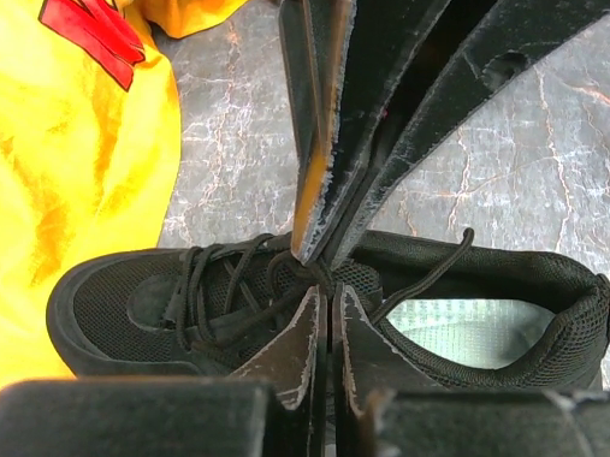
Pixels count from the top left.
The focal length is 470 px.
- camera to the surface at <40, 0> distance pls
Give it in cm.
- The camera is 32.2 cm from the surface at <40, 0>.
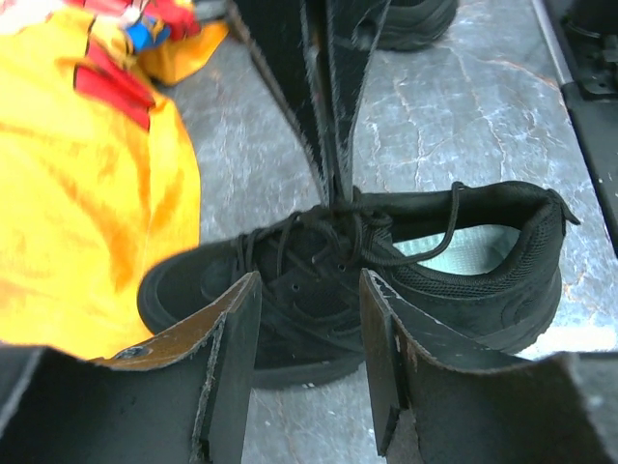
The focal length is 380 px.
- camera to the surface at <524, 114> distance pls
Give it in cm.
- The camera is 35.6 cm from the surface at <524, 114>.
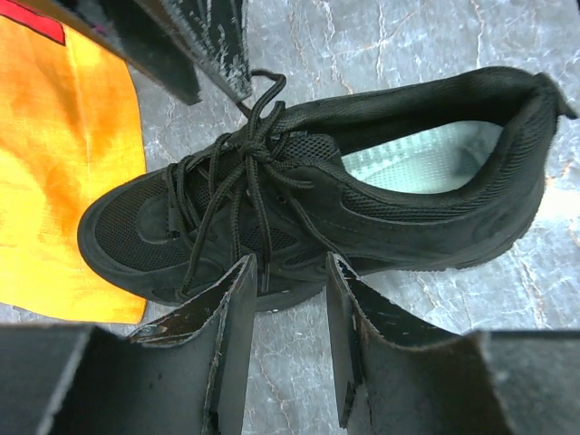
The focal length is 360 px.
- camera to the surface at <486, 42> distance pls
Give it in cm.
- The camera is 25.9 cm from the surface at <486, 42>.
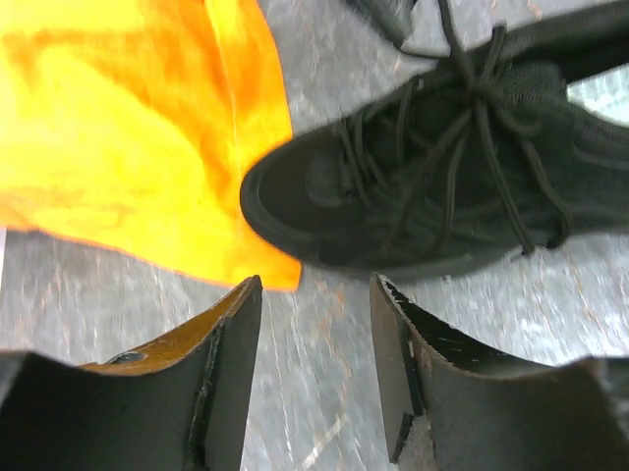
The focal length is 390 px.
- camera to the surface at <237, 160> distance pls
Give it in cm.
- The camera is 29.7 cm from the surface at <237, 160>.
